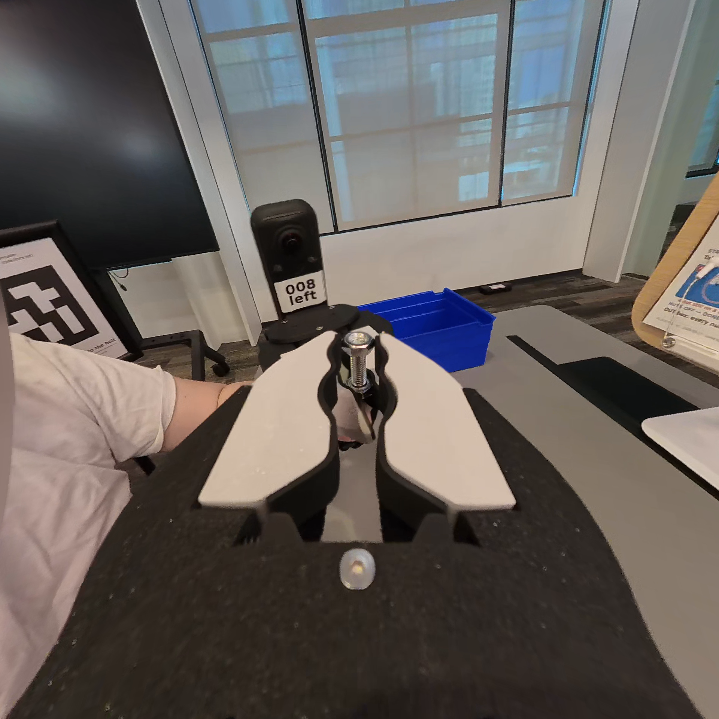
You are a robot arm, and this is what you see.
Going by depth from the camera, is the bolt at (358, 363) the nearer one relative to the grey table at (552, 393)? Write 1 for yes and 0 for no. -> 1
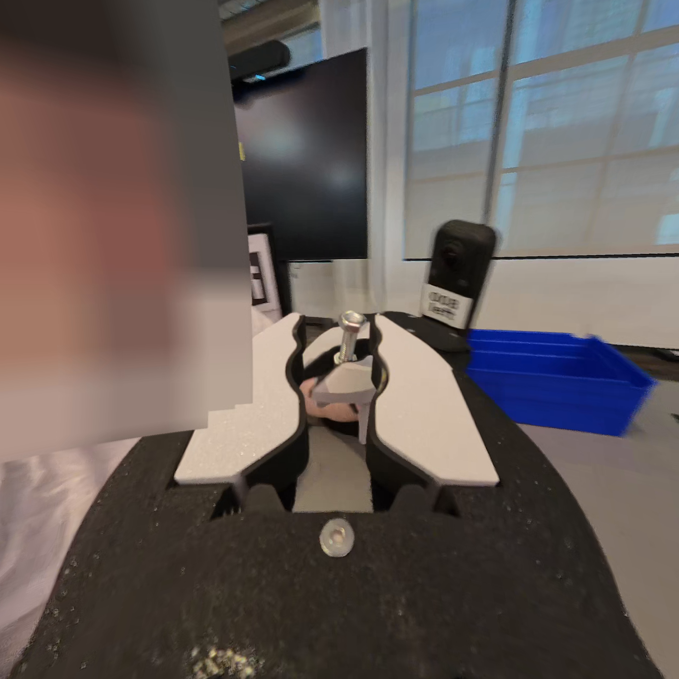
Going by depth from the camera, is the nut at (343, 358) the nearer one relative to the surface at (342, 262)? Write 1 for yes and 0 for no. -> 1
